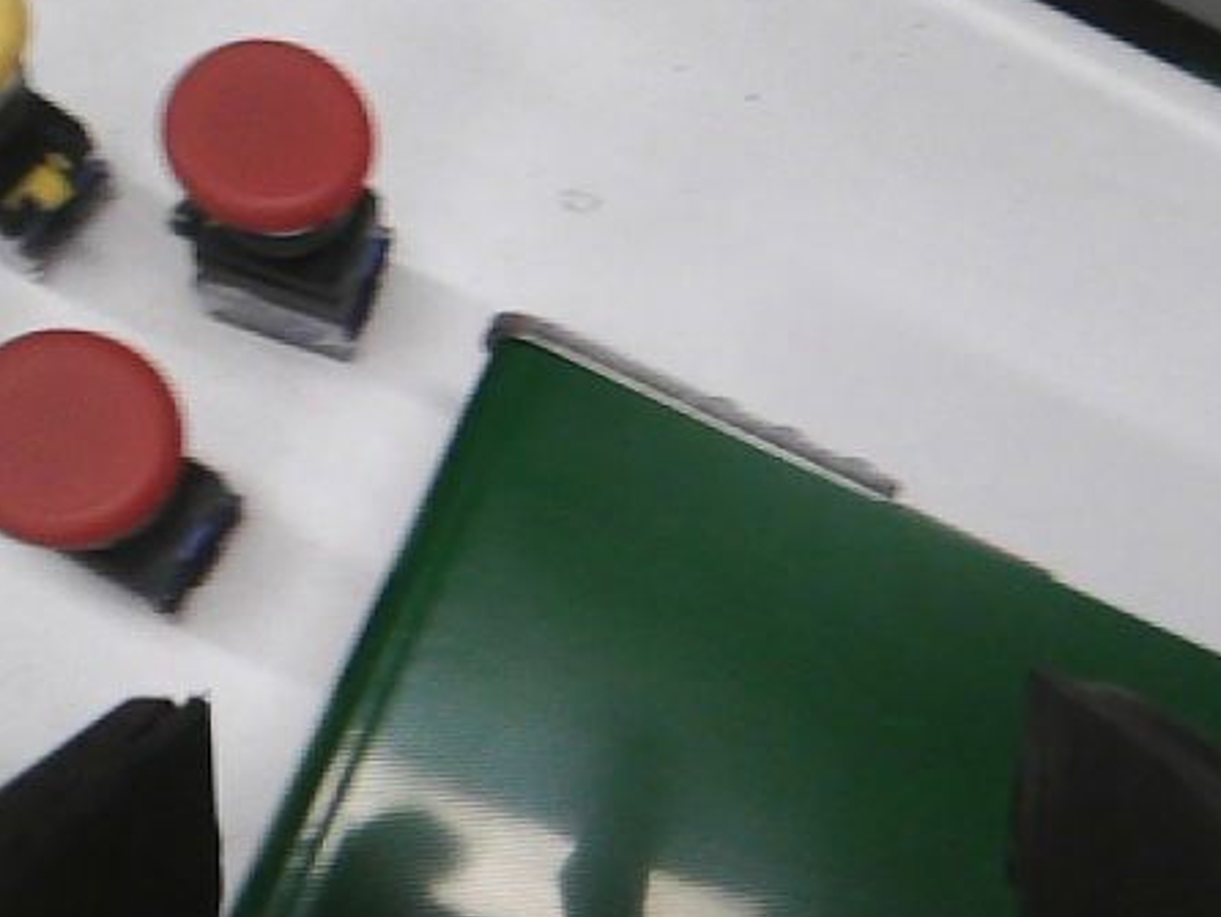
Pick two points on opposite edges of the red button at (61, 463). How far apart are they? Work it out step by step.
Physical size ≈ 3.6 cm
Opposite edges: (61, 332), (61, 548)
Size in the image = 548 - 332 = 216 px
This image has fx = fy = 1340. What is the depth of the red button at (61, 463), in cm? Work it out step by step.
Distance from the camera = focal length * physical size / size in the image = 1340 * 3.6 / 216 = 22.3 cm
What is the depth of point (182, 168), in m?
0.238
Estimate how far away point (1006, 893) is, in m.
0.232
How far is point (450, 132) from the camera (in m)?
0.329
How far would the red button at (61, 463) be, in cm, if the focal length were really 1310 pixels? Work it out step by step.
Distance from the camera = focal length * physical size / size in the image = 1310 * 3.6 / 216 = 21.8 cm
